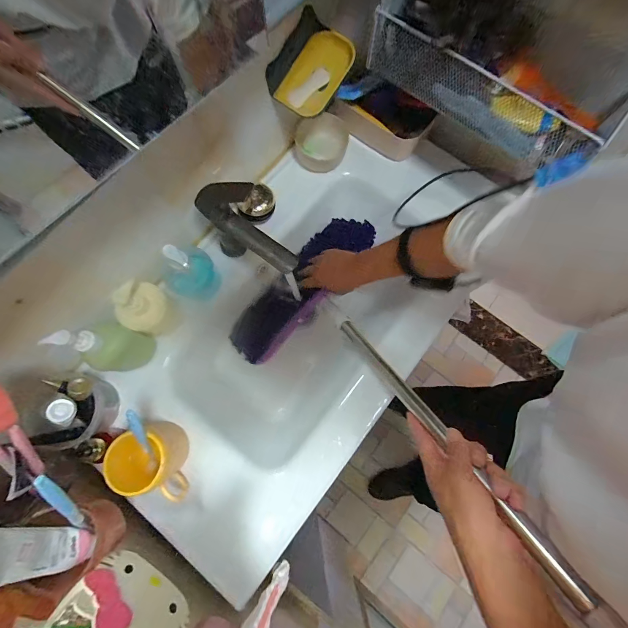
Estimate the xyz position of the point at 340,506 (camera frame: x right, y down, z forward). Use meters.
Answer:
(0.105, 0.769, 1.252)

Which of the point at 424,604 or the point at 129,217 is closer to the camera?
the point at 129,217

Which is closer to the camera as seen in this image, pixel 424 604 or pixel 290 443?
pixel 290 443

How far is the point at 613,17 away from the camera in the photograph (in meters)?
0.388

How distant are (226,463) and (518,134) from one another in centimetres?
70.4

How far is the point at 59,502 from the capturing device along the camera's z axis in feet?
1.141

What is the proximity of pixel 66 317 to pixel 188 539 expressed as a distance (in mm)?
401

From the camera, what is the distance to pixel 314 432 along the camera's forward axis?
1.881ft

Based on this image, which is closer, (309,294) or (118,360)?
(118,360)

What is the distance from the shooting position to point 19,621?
12.42 inches

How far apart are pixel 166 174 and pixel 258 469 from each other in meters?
0.511

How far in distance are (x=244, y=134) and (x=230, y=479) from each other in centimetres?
59.6

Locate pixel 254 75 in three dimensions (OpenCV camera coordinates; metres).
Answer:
(-0.095, -0.381, 0.500)

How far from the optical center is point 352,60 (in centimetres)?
51.0

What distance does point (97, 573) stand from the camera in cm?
34.7

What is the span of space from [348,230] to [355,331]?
0.895ft

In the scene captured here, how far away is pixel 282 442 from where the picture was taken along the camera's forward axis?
566 millimetres

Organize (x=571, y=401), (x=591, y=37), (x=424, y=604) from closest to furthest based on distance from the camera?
(x=571, y=401), (x=591, y=37), (x=424, y=604)

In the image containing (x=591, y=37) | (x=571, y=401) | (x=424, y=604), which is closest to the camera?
(x=571, y=401)

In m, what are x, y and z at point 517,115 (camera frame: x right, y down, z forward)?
(0.298, -0.292, 0.460)

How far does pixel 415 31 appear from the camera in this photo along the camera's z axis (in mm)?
432

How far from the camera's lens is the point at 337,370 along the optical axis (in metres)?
0.609

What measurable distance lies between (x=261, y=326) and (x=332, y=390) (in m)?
0.187
